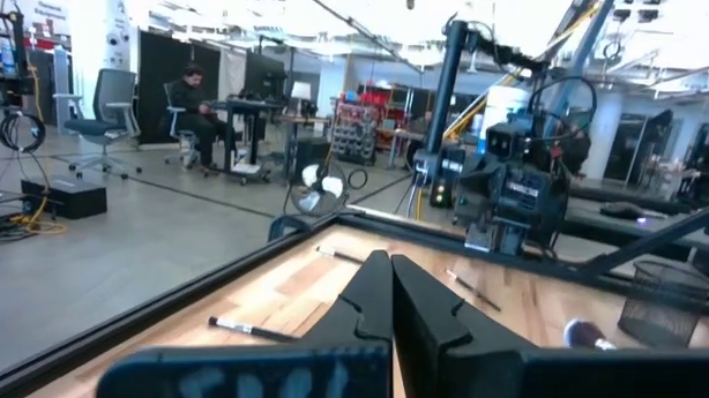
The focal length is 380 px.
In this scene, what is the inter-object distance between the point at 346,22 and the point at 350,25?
0.171ft

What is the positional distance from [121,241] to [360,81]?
9.421 feet

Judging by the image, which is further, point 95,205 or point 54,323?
point 95,205

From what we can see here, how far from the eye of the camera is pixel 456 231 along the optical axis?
61.6cm

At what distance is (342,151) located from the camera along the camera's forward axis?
154.56 inches

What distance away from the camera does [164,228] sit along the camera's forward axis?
2340mm

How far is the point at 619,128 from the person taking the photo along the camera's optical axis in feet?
10.394

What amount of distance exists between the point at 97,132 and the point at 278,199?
5.691 feet

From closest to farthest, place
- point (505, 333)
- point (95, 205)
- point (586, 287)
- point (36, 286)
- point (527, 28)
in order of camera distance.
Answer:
point (505, 333)
point (586, 287)
point (36, 286)
point (95, 205)
point (527, 28)

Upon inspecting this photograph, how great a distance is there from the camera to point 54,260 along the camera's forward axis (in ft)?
6.175

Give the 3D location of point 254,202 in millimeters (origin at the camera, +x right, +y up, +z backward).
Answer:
(-769, -27, -2895)

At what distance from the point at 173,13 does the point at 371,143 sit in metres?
2.618

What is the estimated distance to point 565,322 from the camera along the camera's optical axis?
416 millimetres

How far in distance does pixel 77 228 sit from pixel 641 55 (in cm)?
451.3

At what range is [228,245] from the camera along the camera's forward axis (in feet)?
7.326

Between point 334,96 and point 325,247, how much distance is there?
377.7 cm

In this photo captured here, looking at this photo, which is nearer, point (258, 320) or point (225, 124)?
point (258, 320)

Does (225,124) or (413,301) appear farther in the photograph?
(225,124)

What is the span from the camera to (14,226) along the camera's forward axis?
213.0cm

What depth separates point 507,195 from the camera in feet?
1.699

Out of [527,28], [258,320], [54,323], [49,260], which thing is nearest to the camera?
[258,320]

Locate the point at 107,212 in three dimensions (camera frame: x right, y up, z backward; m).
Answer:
(-1.619, -0.091, -2.458)

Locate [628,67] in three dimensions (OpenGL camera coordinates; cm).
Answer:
(244.0, 117.1, -326.9)
